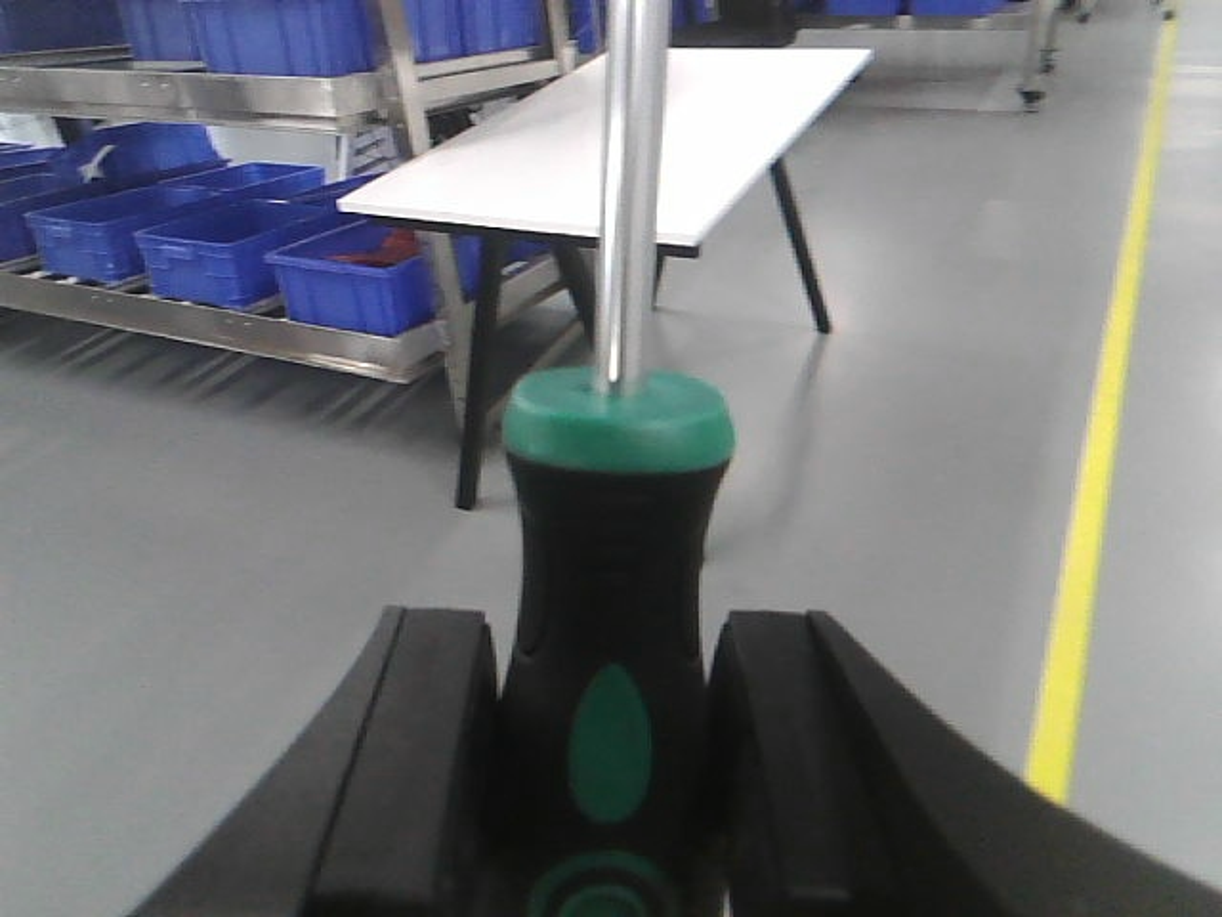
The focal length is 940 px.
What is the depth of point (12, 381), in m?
2.769
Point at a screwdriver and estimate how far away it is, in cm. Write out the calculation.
Position in the image: (621, 447)
Edges: (509, 456), (727, 461)
Apparent span = sqrt((727 - 509)^2 + (461 - 456)^2) = 218 px
Actual span ≈ 2.4 cm
Depth = focal length * actual span / apparent span = 940 * 2.4 / 218 = 10.3 cm
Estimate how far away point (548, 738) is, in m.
0.087
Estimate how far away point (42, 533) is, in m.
2.098
